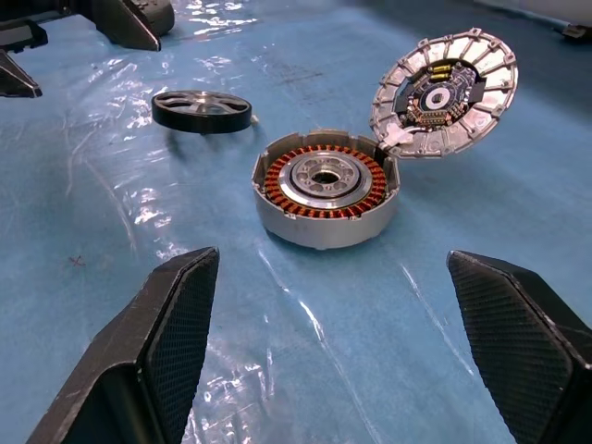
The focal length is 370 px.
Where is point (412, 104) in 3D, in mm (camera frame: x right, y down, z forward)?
(79, -78, 238)

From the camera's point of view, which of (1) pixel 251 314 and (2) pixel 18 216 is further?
(2) pixel 18 216

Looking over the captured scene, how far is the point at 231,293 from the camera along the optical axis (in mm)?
200

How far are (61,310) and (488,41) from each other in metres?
0.287

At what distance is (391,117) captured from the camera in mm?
246

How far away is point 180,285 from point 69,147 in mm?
287

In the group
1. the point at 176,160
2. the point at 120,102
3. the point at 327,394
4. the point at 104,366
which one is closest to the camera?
the point at 104,366

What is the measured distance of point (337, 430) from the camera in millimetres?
152

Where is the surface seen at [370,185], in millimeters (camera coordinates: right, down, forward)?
(47, -22, 216)

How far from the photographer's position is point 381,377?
0.166m

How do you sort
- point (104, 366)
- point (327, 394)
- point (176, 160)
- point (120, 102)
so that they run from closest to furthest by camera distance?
point (104, 366) → point (327, 394) → point (176, 160) → point (120, 102)

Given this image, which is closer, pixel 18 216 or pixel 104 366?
pixel 104 366

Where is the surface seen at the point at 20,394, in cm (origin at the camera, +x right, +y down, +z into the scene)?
(-12.7, 8.0, 16.9)

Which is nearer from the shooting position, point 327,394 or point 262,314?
point 327,394

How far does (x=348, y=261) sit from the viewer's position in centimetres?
21.8

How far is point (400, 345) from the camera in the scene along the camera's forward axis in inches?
6.98

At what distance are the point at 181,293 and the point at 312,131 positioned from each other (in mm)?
202

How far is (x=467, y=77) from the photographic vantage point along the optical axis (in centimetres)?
21.6

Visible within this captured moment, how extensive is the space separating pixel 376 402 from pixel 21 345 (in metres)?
0.178

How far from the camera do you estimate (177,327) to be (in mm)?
71

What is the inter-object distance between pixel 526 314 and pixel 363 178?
15.9cm

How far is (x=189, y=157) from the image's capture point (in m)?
0.289
